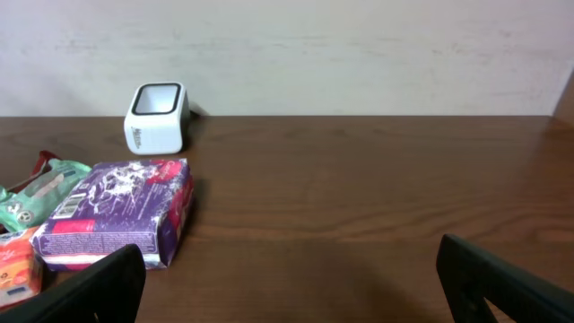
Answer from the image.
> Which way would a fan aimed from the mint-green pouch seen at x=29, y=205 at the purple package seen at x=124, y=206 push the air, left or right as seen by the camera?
right
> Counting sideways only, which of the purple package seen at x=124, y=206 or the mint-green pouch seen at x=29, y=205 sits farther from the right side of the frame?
the mint-green pouch
